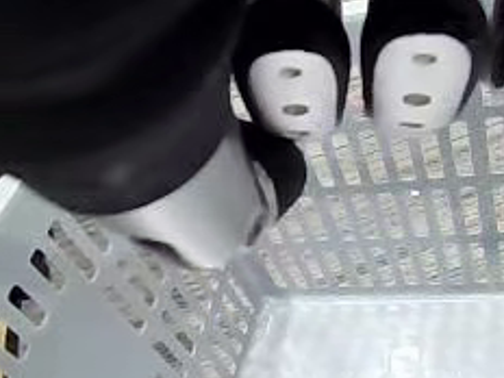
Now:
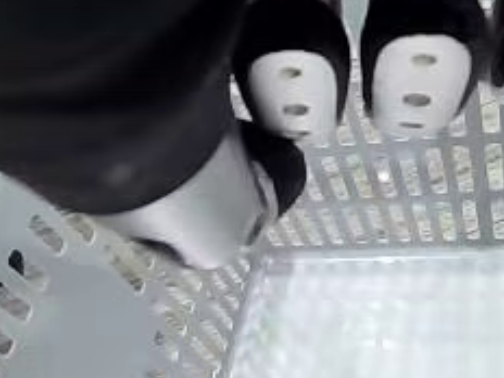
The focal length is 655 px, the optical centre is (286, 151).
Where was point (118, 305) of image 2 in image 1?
[122, 341]
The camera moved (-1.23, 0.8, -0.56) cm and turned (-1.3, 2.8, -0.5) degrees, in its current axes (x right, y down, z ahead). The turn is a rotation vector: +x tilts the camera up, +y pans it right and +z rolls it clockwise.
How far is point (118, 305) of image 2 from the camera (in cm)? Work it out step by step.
Match in image 1: (122, 341)
Lens distortion: small
Corrected for the turn = (122, 341) rotated by (1.3, -2.8, 0.5) degrees = (87, 326)
Shift in x = 87 - 118 = -31 px
Pixels from centre = 87 - 286 = -199 px
Depth = (focal length * move right - pixels from centre * move ahead) / shift = (655 * (-1.23) - (-199) * (-0.56)) / (-31) = (-805.65 - 111.44) / (-31) = -917.09 / (-31) = 29.6 cm
